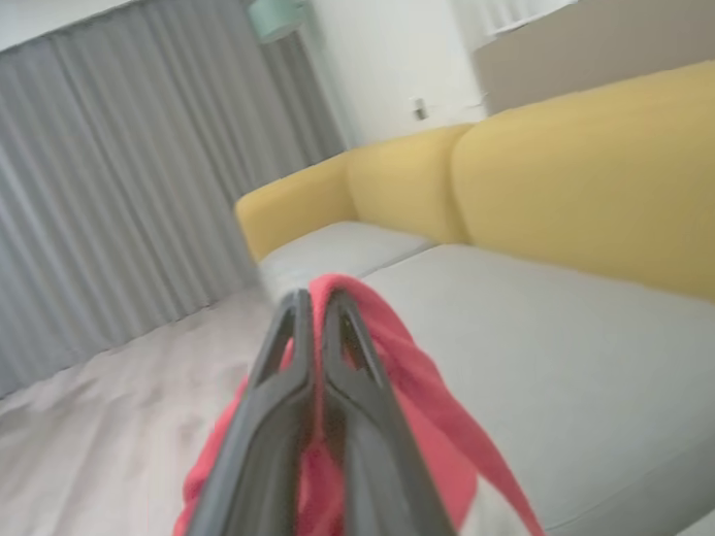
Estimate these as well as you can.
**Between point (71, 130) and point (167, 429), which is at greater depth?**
point (71, 130)

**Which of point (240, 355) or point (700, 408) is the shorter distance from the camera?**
point (700, 408)

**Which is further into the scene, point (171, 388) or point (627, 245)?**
point (171, 388)

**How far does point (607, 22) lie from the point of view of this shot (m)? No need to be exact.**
1.3

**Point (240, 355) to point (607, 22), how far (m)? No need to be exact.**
1.9

